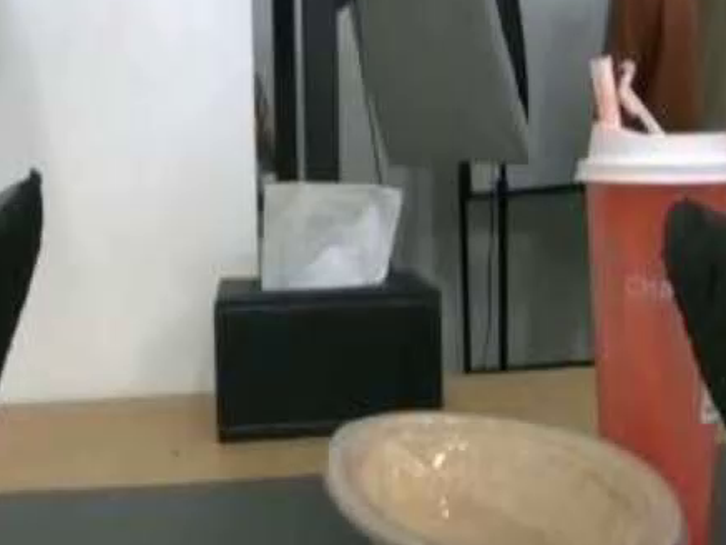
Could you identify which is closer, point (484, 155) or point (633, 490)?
point (633, 490)

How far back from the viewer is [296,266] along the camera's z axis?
2.380 ft

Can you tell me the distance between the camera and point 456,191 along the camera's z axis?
2764mm

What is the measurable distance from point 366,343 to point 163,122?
288 mm

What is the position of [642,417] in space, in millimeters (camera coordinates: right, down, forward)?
(152, 60, 465)

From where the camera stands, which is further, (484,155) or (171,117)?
(484,155)

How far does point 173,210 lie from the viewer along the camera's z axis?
2.682ft

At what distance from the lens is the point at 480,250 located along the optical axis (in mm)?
2774

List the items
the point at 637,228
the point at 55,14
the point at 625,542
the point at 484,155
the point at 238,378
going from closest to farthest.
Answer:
the point at 625,542
the point at 637,228
the point at 238,378
the point at 55,14
the point at 484,155

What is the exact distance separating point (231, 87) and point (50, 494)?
37.2 centimetres

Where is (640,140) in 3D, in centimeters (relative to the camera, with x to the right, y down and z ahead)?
(15.0, -5.5, 45.6)

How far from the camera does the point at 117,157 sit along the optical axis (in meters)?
0.806

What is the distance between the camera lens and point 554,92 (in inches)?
106.28

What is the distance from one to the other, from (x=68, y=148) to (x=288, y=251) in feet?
0.846

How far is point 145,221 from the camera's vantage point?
81.3 cm

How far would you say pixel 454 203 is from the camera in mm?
2767

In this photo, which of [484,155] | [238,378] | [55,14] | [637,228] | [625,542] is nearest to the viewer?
[625,542]

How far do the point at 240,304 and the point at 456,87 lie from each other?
1.273 metres

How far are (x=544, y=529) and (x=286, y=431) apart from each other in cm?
29.3

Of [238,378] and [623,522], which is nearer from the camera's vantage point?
[623,522]

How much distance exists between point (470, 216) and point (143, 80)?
2.048m

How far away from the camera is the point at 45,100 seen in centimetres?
79.2

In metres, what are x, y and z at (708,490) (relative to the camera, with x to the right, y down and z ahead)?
(0.192, 0.092, 0.476)
